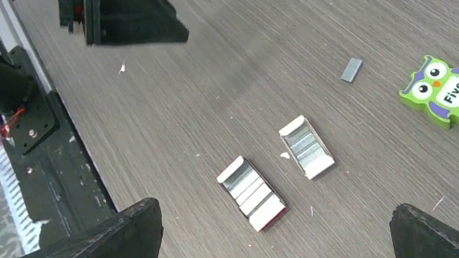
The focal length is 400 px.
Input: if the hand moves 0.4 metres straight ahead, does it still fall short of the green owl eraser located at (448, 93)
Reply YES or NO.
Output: NO
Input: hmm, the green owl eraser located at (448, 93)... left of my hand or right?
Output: Right
